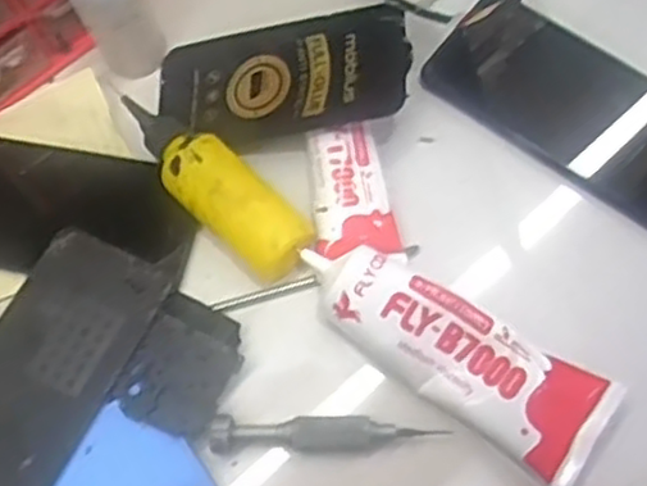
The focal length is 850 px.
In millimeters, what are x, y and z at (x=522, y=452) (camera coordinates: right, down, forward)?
(90, 94, 380)

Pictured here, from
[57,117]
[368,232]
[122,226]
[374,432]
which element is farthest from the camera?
[122,226]

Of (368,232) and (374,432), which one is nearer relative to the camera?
(374,432)

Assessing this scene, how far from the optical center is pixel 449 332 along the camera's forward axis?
39.5cm

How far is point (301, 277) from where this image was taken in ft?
1.433

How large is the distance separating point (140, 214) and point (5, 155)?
0.087 metres

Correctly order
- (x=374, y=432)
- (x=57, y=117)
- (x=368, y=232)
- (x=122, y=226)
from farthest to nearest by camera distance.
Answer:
(x=122, y=226)
(x=57, y=117)
(x=368, y=232)
(x=374, y=432)

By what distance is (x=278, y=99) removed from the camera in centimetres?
45.5

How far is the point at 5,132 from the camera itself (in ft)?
1.578

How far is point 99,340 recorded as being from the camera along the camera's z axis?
0.423 meters

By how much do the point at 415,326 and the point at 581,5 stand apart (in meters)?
0.245

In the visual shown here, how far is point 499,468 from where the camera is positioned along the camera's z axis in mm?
391

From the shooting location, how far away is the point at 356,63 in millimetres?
442

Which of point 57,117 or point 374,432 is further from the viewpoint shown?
point 57,117

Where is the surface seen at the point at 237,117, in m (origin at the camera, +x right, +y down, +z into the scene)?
(-0.046, -0.067, 0.463)

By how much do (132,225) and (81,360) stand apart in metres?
0.153

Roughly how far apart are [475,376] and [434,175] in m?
0.379

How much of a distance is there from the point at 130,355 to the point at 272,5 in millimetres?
223

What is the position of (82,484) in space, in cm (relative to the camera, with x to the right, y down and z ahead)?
(-11.0, 11.0, 39.9)

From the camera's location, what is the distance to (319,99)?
443 mm

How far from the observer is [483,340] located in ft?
1.288

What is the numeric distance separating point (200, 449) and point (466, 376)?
5.07 inches
